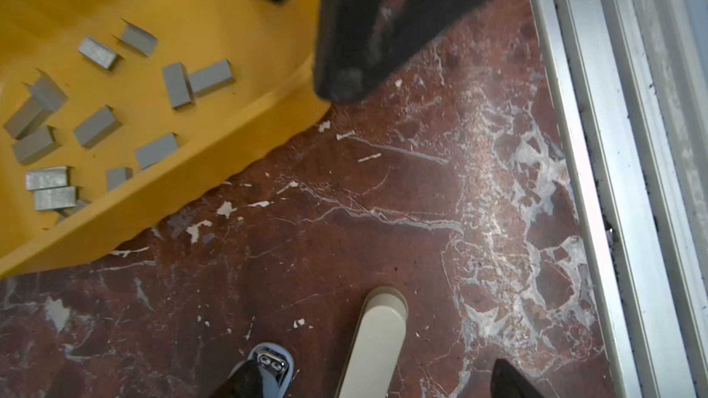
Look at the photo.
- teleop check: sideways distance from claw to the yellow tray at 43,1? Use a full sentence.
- Centering the tool tip on the yellow tray at 43,1 calls for a sideways translation of 20.6 cm left.
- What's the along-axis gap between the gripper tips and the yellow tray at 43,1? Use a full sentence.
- Measured along the approach axis, the fingertips are short of the yellow tray at 43,1 by 15.7 cm.
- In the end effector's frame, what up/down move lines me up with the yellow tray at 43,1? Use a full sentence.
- In the gripper's frame, the vertical correction needed to align with the yellow tray at 43,1 is 11.7 cm up.
